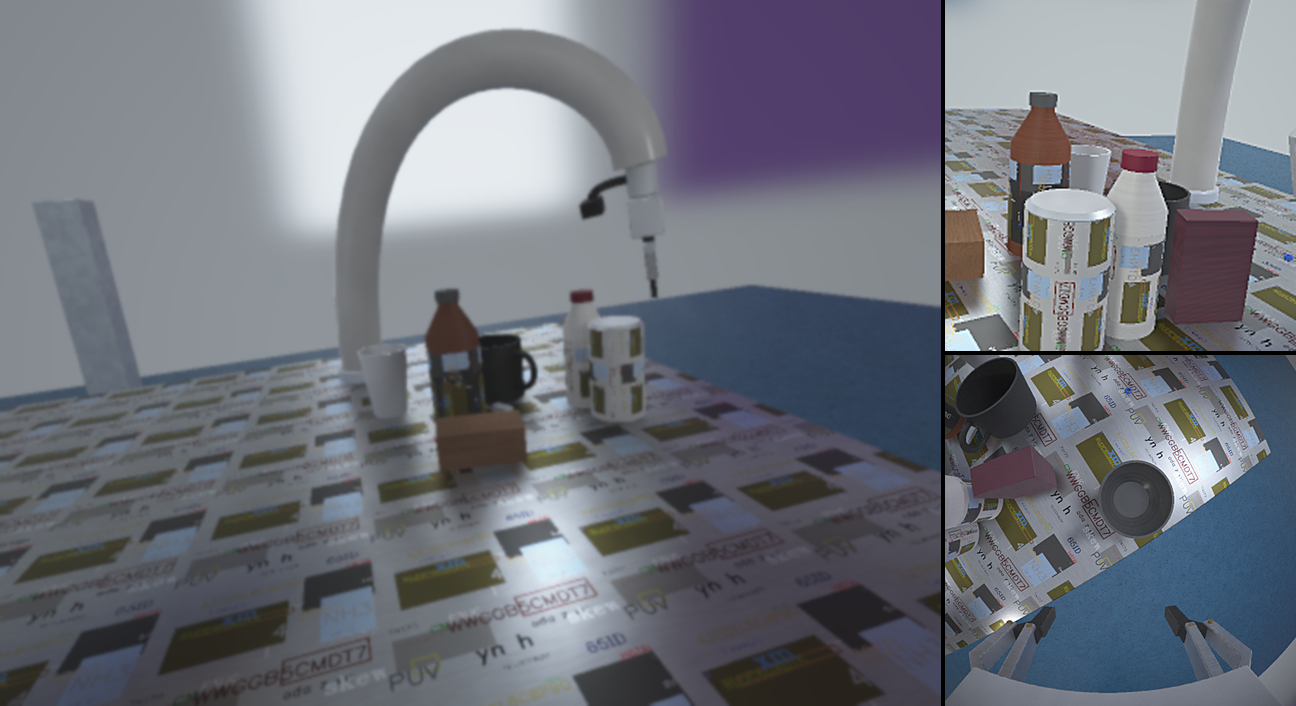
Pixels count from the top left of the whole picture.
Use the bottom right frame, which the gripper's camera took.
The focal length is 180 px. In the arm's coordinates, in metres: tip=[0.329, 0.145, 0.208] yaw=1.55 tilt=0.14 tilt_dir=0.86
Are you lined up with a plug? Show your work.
Plug: pixel (971, 433)
Going straight down, the gripper lands at: (1100, 562)
Error right in the picture: about -0.203 m
Error up in the picture: about 0.203 m
Picture right, in the arm's axes = (cos(yaw), sin(yaw)) = (cos(1.55), sin(1.55)) = (0.021, 1.000)
Picture up, in the arm's axes = (-sin(yaw), cos(yaw)) = (-1.000, 0.021)
Move = error right * picture right + error up * picture up = -0.203 * (0.021, 1.000) + 0.203 * (-1.000, 0.021) = (-0.207, -0.199) m
Goal = tip + move = (0.329, 0.145) + (-0.207, -0.199) = (0.122, -0.054) m
Length of the move = sqrt((-0.207)^2 + (-0.199)^2) = 0.287 m
Lined up (within 0.02 m)? 0.287 >= 0.02, so no
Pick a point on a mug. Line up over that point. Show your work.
Mug: pixel (986, 394)
Going straight down, the gripper lands at: (1100, 562)
Error right in the picture: about -0.172 m
Error up in the picture: about 0.257 m
Picture right, in the arm's axes = (cos(yaw), sin(yaw)) = (cos(1.55), sin(1.55)) = (0.021, 1.000)
Picture up, in the arm's axes = (-sin(yaw), cos(yaw)) = (-1.000, 0.021)
Move = error right * picture right + error up * picture up = -0.172 * (0.021, 1.000) + 0.257 * (-1.000, 0.021) = (-0.261, -0.167) m
Goal = tip + move = (0.329, 0.145) + (-0.261, -0.167) = (0.068, -0.022) m
Length of the move = sqrt((-0.261)^2 + (-0.167)^2) = 0.310 m
Lined up to begin with (within 0.02 m)? 0.310 >= 0.02, so no
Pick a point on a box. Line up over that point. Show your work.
Box: pixel (1012, 475)
Going straight down, the gripper lands at: (1100, 562)
Error right in the picture: about -0.079 m
Error up in the picture: about 0.109 m
Picture right, in the arm's axes = (cos(yaw), sin(yaw)) = (cos(1.55), sin(1.55)) = (0.021, 1.000)
Picture up, in the arm's axes = (-sin(yaw), cos(yaw)) = (-1.000, 0.021)
Move = error right * picture right + error up * picture up = -0.079 * (0.021, 1.000) + 0.109 * (-1.000, 0.021) = (-0.111, -0.077) m
Goal = tip + move = (0.329, 0.145) + (-0.111, -0.077) = (0.218, 0.068) m
Length of the move = sqrt((-0.111)^2 + (-0.077)^2) = 0.135 m
Lined up to begin with (within 0.02 m)? 0.135 >= 0.02, so no
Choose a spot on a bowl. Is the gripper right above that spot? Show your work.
Bowl: pixel (1136, 499)
Going straight down, the gripper lands at: (1100, 562)
Error right in the picture: about 0.049 m
Error up in the picture: about 0.088 m
Picture right, in the arm's axes = (cos(yaw), sin(yaw)) = (cos(1.55), sin(1.55)) = (0.021, 1.000)
Picture up, in the arm's axes = (-sin(yaw), cos(yaw)) = (-1.000, 0.021)
Move = error right * picture right + error up * picture up = 0.049 * (0.021, 1.000) + 0.088 * (-1.000, 0.021) = (-0.087, 0.051) m
Goal = tip + move = (0.329, 0.145) + (-0.087, 0.051) = (0.242, 0.196) m
Length of the move = sqrt((-0.087)^2 + 0.051^2) = 0.101 m
Lined up (within 0.02 m)? 0.101 >= 0.02, so no
